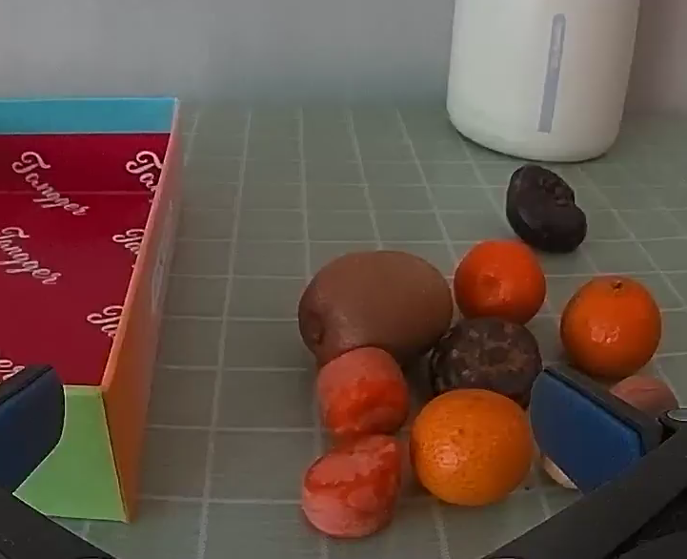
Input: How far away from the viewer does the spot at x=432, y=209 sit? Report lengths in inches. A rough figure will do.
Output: roughly 16 inches
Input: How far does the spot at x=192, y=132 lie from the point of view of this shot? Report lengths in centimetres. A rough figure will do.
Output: roughly 48 centimetres
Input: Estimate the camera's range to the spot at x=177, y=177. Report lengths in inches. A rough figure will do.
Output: roughly 14 inches
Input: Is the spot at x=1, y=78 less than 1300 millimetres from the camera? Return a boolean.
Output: true
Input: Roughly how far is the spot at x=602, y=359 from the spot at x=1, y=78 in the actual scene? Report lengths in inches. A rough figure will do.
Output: roughly 20 inches
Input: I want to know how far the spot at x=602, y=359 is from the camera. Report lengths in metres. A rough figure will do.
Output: roughly 0.27 metres
